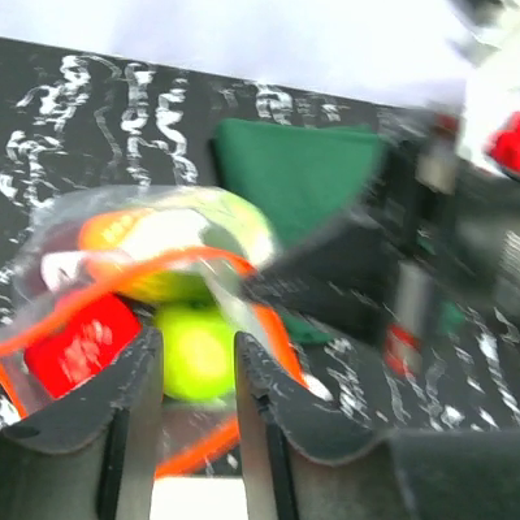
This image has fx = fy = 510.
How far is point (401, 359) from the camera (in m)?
0.211
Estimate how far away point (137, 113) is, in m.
0.553
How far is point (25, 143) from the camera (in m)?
0.493
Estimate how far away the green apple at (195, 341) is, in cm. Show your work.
True size ≈ 6.6 cm
Edges: (195, 306), (195, 401)
Size in the image = 401 − 306 = 95 px
Distance = focal length × true size ÷ size in the image = 510 × 6.6 ÷ 95 = 35.4 cm
